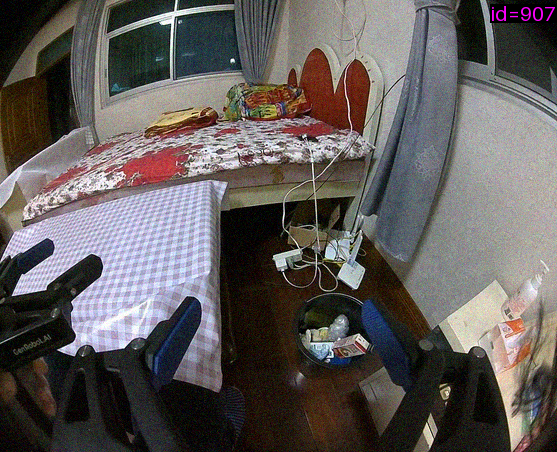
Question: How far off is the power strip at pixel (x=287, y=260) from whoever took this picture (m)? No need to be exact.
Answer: Roughly 0.98 metres

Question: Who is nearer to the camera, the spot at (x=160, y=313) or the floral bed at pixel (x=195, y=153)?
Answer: The spot at (x=160, y=313)

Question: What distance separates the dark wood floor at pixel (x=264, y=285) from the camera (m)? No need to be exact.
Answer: Roughly 0.92 metres

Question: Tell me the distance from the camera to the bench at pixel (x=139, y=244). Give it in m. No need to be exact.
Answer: Roughly 0.47 metres

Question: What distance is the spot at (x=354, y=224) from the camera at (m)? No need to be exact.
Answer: Roughly 1.17 metres

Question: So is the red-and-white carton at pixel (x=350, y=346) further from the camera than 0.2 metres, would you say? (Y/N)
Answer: Y

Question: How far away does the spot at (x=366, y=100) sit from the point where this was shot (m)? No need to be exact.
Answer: Roughly 0.78 metres

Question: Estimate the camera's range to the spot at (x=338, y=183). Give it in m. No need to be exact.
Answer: Roughly 0.96 metres

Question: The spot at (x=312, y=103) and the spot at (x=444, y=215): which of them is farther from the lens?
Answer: The spot at (x=312, y=103)

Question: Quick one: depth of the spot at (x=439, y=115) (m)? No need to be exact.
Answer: Roughly 0.38 metres

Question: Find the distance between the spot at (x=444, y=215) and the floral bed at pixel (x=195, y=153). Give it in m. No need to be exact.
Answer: Roughly 0.95 metres

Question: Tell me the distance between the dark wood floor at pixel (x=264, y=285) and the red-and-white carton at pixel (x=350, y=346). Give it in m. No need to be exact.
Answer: Roughly 0.50 metres

